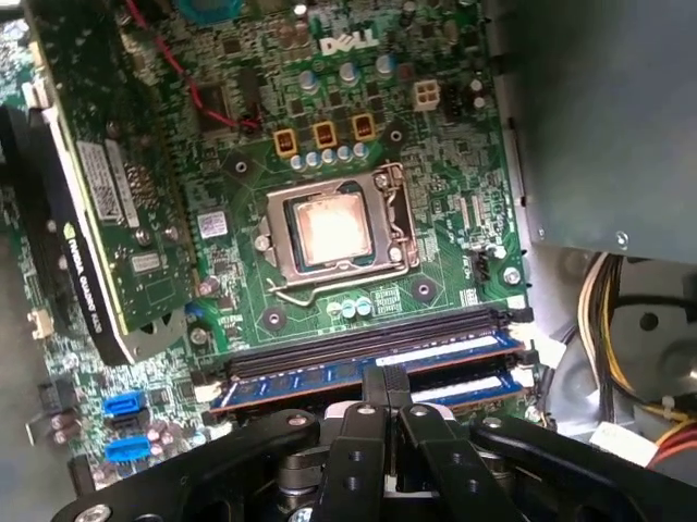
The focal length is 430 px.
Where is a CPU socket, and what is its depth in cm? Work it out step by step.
Pixel: (342, 228)
Edge pixels: (264, 254), (412, 219)
Size in pixels = √((412 − 264)² + (254 − 219)²) = 152 px
Physical size ≈ 7.3 cm
Distance from the camera = focal length × physical size / size in pixels = 430 × 7.3 / 152 = 20.7 cm
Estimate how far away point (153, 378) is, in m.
0.22
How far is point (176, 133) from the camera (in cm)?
20.4
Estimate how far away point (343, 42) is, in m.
0.20
